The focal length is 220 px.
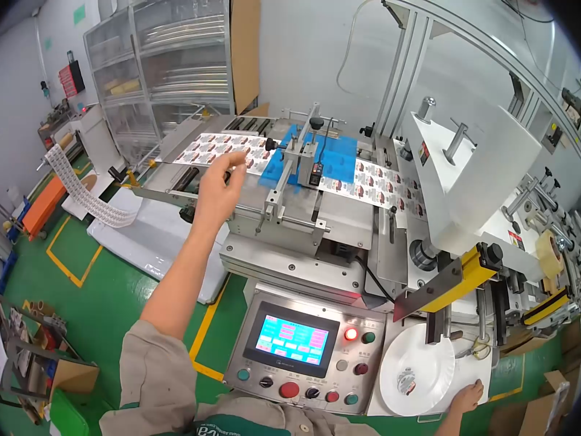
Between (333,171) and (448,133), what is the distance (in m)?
0.450

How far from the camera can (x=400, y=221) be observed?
495mm

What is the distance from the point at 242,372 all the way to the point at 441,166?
2.112 ft

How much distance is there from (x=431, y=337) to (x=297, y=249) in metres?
0.373

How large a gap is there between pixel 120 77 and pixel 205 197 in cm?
197.6

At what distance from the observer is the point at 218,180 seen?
1.010ft

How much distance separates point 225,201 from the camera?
0.313m

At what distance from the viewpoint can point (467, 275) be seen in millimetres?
227

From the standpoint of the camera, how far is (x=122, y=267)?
138.0 centimetres

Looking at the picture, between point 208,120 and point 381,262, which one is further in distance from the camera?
point 208,120

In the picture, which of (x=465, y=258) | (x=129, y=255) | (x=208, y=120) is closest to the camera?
(x=465, y=258)

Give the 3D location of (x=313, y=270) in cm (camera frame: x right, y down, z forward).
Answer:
(5.2, 11.7, 49.2)

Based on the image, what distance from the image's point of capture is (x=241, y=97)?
1232 mm

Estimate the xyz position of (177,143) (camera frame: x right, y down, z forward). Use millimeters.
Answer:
(-372, -251, 651)

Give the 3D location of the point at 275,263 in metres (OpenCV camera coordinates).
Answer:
(-0.034, 0.101, 0.493)

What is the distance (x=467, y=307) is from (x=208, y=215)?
0.679m

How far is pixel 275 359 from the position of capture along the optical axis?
0.438m

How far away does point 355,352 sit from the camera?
0.461 meters

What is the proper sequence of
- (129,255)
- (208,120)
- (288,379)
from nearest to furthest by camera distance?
1. (288,379)
2. (208,120)
3. (129,255)

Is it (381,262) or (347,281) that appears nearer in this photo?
(381,262)

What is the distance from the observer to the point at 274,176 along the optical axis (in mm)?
548

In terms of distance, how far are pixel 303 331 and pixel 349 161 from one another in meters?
0.473
